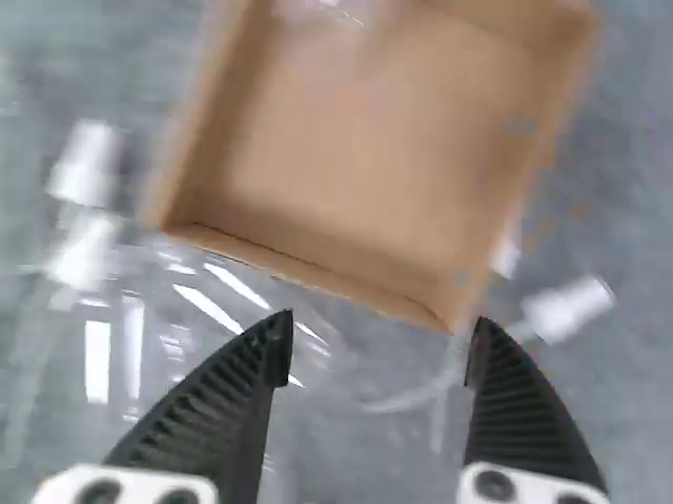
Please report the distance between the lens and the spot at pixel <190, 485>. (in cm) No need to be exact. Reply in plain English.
The spot at pixel <190, 485> is at a depth of 7 cm.

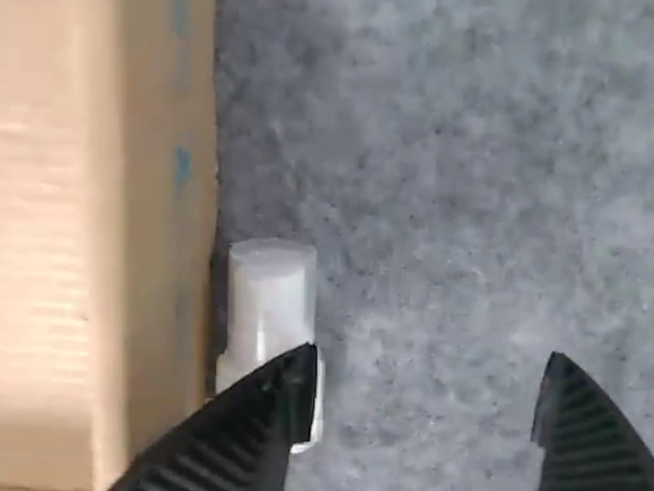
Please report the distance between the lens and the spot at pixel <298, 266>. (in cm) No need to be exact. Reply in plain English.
The spot at pixel <298, 266> is at a depth of 12 cm.

